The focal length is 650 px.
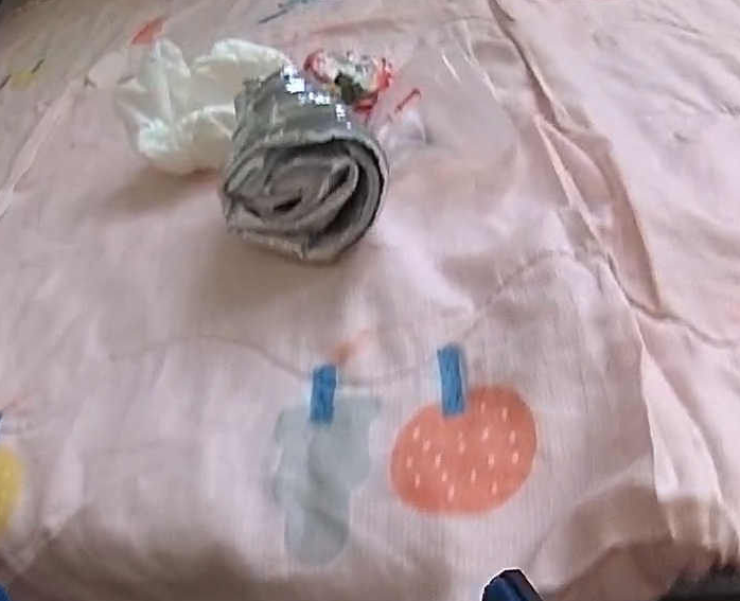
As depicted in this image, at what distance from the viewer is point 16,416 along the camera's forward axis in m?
0.241

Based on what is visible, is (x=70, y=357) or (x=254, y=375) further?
(x=70, y=357)

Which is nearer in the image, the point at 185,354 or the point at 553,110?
the point at 185,354

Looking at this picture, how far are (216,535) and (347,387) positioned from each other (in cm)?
6.7

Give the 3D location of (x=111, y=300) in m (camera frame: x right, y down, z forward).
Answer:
(-0.117, -0.002, 0.282)

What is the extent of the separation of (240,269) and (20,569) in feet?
0.505

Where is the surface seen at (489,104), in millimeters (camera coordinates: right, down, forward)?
(65, -104, 332)

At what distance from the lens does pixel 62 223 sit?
0.343 metres

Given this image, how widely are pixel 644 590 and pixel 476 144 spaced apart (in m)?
0.219

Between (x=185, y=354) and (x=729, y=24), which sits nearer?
(x=185, y=354)

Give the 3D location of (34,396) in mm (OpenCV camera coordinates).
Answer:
(-141, 38, 247)

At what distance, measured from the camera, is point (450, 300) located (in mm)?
242

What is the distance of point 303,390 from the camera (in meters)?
0.225

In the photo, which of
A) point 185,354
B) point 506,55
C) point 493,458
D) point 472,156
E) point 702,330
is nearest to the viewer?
point 493,458

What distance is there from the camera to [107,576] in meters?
0.196

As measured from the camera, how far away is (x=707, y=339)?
0.672 feet

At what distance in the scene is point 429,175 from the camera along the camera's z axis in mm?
301

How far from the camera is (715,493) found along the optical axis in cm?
14.5

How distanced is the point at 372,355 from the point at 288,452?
0.152 feet

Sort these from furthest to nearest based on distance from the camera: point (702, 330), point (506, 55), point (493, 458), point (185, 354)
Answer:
point (506, 55) > point (185, 354) > point (702, 330) > point (493, 458)

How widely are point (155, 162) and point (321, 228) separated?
122 mm

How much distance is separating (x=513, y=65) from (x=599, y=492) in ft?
0.886

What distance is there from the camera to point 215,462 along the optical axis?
0.683 feet
